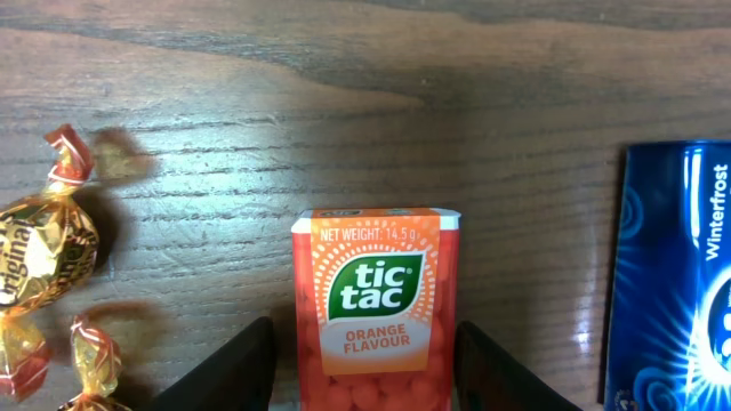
[request] If I'm looking through this camera, how far away is the surface at (x=419, y=230)? A rough figure will do.
[reply] 78 millimeters
[request] How far from the camera would you say the surface at (x=491, y=34) is? A rough figure will do.
[reply] 96 millimeters
[request] Tell me the distance from the viewpoint to the surface at (x=354, y=277). A rough figure will do.
[reply] 77 millimeters
[request] Estimate the real-world distance between the surface at (x=419, y=230) and the surface at (x=491, y=34). A rough figure will do.
[reply] 58 millimeters
[request] Tell me how much more distant the surface at (x=613, y=257) is than the surface at (x=672, y=246). A rough figure will do.
[reply] 20 millimeters
[request] Depth reading at the surface at (x=481, y=301)? A rough figure will do.
[reply] 103 millimeters
[request] Compute the depth of the surface at (x=268, y=219) in camera coordinates. A rough figure will do.
[reply] 96 millimeters
